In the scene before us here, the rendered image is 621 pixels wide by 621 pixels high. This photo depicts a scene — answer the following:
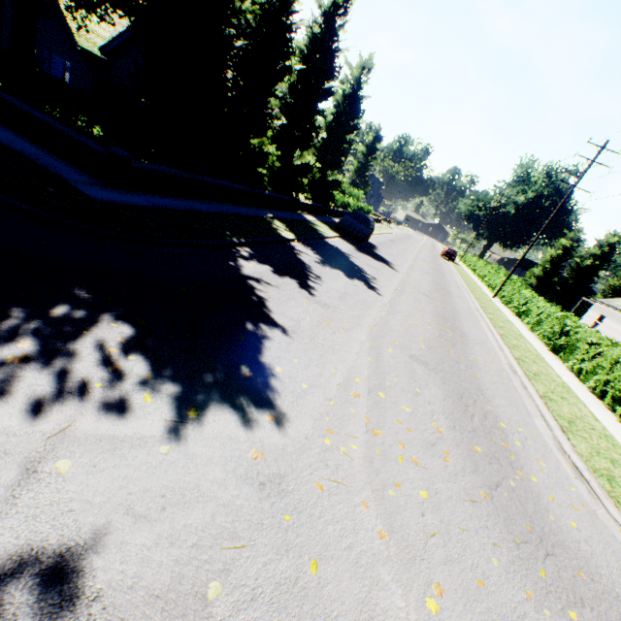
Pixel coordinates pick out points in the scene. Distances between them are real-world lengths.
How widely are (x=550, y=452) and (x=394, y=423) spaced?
3.70m

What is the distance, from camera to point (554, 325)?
50.6 feet

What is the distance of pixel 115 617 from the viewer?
175cm

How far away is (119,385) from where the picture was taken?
3082 millimetres

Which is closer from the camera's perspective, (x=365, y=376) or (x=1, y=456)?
(x=1, y=456)

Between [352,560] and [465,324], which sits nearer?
[352,560]

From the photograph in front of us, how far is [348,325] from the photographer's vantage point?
7.05m

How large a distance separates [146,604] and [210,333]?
9.97 feet

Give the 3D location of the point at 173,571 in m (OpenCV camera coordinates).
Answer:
(-0.90, 1.70, 2.03)

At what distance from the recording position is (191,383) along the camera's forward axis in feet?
11.5

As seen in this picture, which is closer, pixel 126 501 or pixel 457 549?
pixel 126 501

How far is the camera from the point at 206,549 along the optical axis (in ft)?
7.24

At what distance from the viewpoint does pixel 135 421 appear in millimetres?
2820

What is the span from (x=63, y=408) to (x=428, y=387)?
556cm

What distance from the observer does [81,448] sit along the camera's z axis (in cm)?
243

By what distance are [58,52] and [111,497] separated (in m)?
27.6

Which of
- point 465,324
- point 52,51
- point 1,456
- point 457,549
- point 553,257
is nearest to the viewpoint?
point 1,456

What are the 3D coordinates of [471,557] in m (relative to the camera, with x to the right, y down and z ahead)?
(1.59, 2.44, 3.07)

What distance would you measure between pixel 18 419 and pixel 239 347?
7.98 feet

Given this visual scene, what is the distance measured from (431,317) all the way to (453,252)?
36.9 metres

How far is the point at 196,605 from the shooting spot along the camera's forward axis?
193cm

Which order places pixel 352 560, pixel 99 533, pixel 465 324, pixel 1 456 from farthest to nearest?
pixel 465 324 → pixel 352 560 → pixel 1 456 → pixel 99 533

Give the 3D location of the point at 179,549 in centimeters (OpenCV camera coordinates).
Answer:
(-90, 165, 214)
